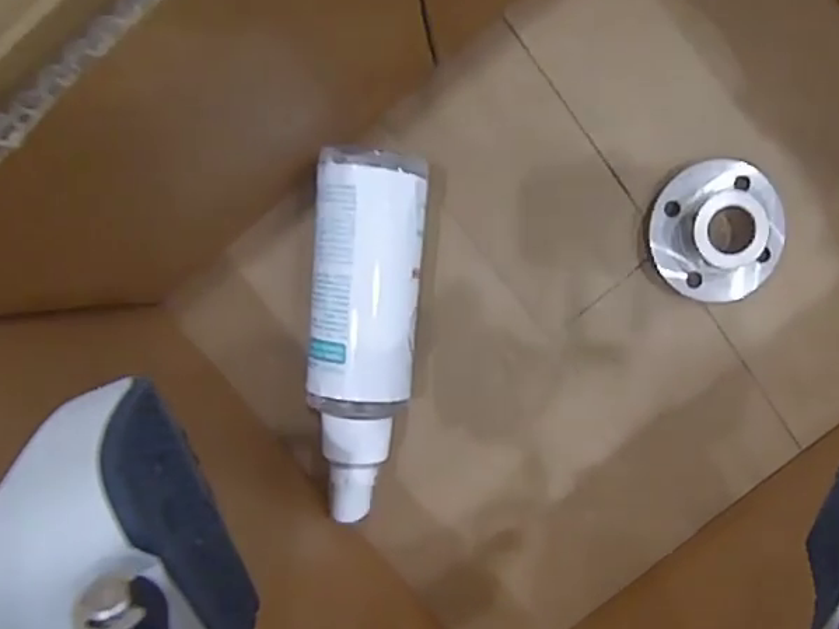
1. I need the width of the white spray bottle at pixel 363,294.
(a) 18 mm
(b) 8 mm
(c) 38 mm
c
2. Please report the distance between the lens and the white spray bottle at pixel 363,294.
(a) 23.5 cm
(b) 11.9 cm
a
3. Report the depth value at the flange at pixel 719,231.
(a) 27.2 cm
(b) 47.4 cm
a
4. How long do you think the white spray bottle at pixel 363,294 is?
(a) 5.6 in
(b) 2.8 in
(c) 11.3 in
a
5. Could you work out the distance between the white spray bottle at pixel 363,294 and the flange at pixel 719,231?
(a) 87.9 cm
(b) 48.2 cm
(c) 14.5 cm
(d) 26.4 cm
c
